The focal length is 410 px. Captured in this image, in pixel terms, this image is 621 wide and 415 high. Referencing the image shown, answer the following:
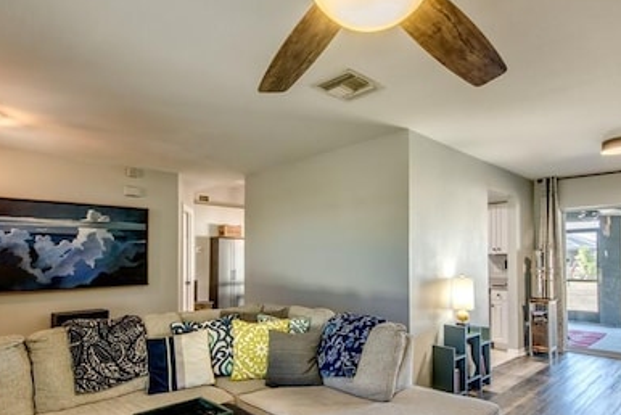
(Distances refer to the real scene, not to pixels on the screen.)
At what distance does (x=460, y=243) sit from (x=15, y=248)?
14.9 feet

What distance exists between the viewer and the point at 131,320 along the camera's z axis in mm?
2845

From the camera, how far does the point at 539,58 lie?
91.5 inches

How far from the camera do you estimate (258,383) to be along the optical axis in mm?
2713

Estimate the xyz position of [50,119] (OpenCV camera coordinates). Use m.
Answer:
(-2.05, -0.67, 3.55)

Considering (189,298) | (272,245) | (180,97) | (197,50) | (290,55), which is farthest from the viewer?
(189,298)

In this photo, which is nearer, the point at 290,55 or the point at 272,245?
the point at 290,55

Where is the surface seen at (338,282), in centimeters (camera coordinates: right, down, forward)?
(30, 77, 404)

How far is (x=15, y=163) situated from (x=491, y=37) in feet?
15.1

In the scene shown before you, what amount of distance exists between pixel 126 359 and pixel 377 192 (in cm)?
241

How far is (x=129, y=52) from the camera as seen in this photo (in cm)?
242

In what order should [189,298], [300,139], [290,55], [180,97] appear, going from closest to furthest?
1. [290,55]
2. [180,97]
3. [300,139]
4. [189,298]

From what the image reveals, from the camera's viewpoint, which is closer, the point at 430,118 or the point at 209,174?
the point at 430,118

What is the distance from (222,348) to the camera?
2842mm

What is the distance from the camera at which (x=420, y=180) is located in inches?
145

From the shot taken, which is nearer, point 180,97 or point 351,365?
point 351,365

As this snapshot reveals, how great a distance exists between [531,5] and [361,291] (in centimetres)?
262

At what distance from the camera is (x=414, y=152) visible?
364 centimetres

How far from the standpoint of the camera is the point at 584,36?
2.08 meters

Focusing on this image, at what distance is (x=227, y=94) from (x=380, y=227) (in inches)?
67.2

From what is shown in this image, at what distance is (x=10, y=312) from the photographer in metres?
4.36

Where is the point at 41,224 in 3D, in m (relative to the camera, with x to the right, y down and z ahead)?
(-2.79, 0.21, 4.54)

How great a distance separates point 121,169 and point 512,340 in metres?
5.49
